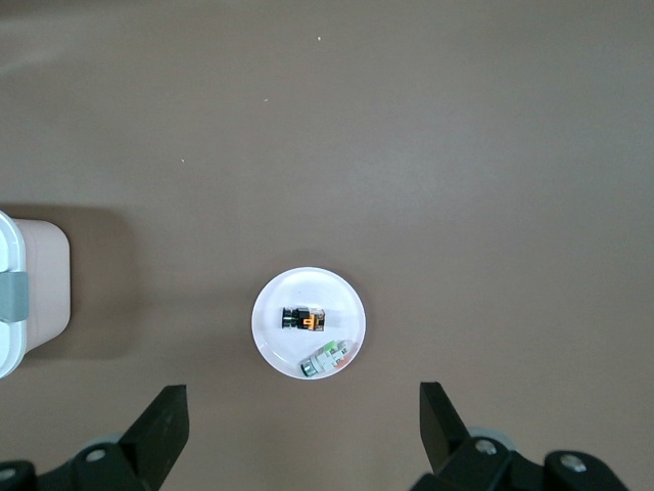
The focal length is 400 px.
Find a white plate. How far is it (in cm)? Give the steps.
Pixel: (277, 343)
Endpoints: (268, 282), (349, 363)
Span in the image = √((349 − 268)² + (363 − 282)²) = 115 px
True span ≈ 18.4 cm
Distance from the camera = focal length × true span ÷ span in the image = 400 × 18.4 ÷ 115 = 64.0 cm
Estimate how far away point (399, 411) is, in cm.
66.4
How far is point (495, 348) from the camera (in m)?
0.65
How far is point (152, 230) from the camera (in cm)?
65.5
